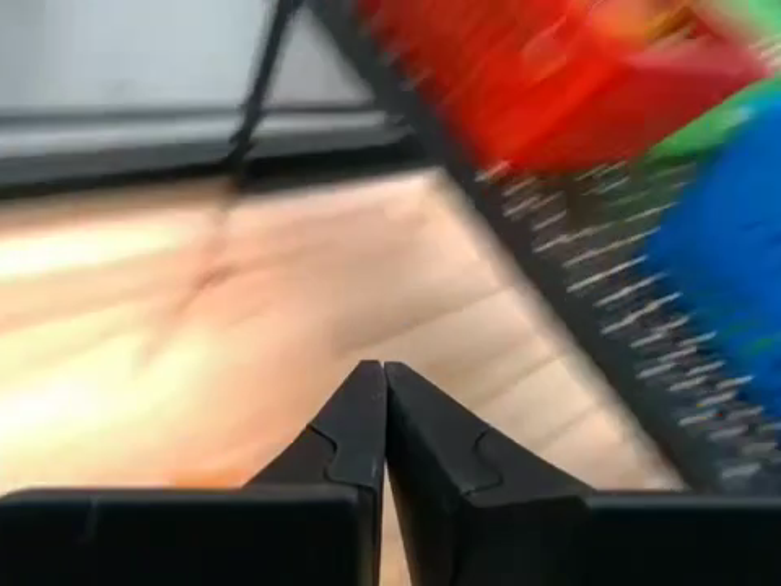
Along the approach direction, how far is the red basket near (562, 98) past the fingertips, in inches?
2.4 in
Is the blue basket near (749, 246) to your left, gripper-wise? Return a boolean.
false
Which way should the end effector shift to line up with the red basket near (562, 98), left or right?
right
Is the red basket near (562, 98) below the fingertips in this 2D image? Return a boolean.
false
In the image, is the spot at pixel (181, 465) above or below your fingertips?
below
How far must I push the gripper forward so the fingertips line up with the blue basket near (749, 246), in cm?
4.8 cm
